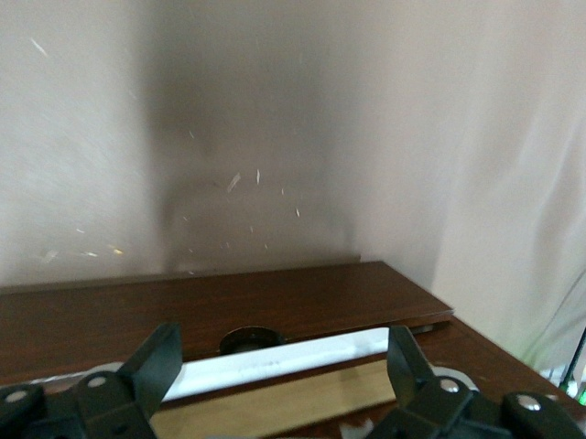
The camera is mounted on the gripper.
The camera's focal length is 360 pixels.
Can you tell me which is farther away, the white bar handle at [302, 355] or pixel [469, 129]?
Pixel [469, 129].

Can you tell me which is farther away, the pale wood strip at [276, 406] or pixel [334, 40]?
Pixel [334, 40].

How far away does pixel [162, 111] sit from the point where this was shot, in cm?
~25.7 cm.

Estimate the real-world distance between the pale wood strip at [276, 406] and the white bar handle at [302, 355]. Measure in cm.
~3.0 cm.

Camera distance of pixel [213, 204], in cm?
~29.2 cm.

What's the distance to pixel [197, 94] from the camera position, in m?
~0.263 m.

